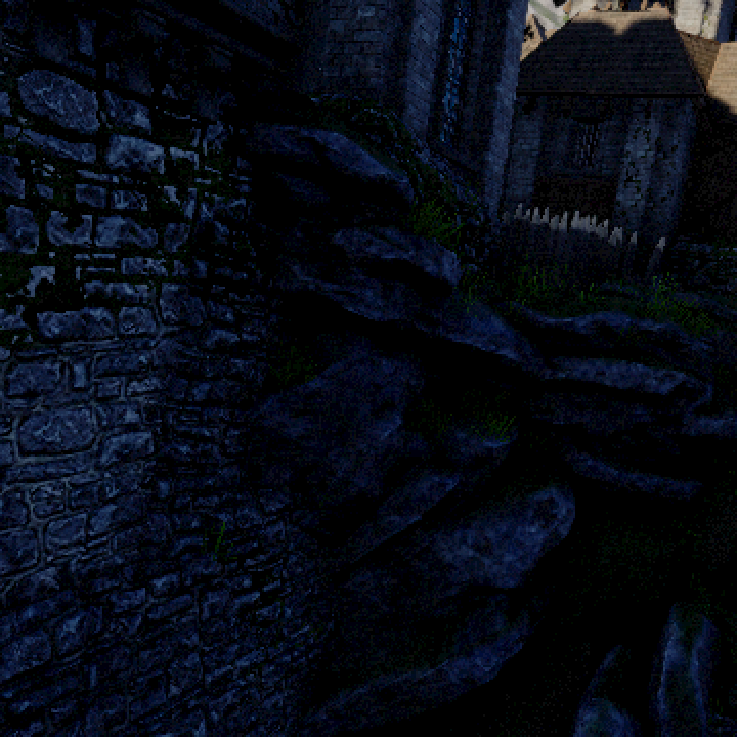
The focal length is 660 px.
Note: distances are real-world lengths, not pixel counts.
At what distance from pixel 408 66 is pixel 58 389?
26.8 ft

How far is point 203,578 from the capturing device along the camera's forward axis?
1002cm

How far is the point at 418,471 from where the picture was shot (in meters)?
12.4

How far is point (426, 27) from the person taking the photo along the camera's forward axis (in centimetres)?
1249

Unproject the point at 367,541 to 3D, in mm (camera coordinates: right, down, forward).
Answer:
(40, 3279, 12048)

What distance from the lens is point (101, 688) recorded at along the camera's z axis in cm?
876

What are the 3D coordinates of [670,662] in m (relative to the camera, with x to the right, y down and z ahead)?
(5.40, 5.28, 10.62)

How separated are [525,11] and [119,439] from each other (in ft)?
43.7

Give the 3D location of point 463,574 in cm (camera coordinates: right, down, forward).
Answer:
(188, 401, 1216)

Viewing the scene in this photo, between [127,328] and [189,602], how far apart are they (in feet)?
13.4

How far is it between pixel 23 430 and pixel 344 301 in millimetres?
4729

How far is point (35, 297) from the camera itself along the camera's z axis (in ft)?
25.5

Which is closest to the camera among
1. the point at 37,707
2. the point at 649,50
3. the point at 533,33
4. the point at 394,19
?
the point at 37,707

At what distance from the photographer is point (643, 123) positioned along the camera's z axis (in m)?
20.3

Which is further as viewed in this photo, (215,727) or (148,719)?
(215,727)

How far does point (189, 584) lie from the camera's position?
980 centimetres

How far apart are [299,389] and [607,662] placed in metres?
7.91

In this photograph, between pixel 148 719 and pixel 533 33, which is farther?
pixel 533 33

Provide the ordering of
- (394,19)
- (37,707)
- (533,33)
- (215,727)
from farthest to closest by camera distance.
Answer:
(533,33) > (394,19) > (215,727) > (37,707)

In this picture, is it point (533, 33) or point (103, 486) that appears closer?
point (103, 486)

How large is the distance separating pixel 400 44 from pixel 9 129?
23.8 feet

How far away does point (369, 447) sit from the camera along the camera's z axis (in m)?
11.4

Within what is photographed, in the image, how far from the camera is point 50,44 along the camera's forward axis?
7399mm
